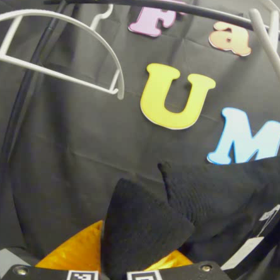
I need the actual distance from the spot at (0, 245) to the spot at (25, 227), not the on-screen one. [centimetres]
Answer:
24.9 cm
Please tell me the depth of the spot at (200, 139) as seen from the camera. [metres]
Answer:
0.999 m
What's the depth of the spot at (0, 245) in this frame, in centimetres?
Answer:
89.7 cm
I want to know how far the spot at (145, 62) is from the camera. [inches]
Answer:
39.3 in
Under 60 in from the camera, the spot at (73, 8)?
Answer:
yep
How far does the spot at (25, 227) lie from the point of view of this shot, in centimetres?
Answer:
107.2 cm
